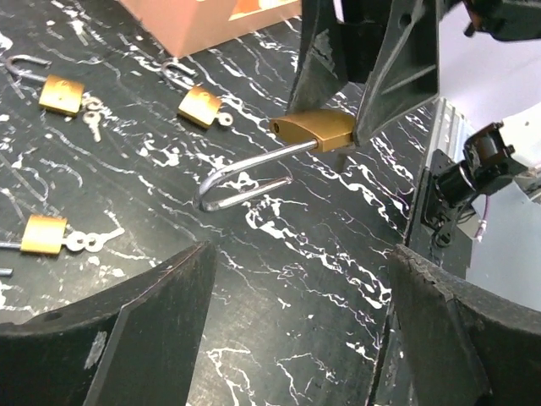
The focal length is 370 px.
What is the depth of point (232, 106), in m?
0.477
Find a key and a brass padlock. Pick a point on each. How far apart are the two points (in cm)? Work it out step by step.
Key: pixel (91, 117), depth ≈ 36.4 cm
Brass padlock: pixel (62, 93), depth ≈ 34.7 cm
Offset across the image ≈ 2.7 cm
Depth offset = 36.4 - 34.7 = 1.7 cm
Distance = √(offset across the image² + depth offset²) = √(2.7² + 1.7²) = 3.2 cm
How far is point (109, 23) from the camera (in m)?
0.431
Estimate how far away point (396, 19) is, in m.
0.228
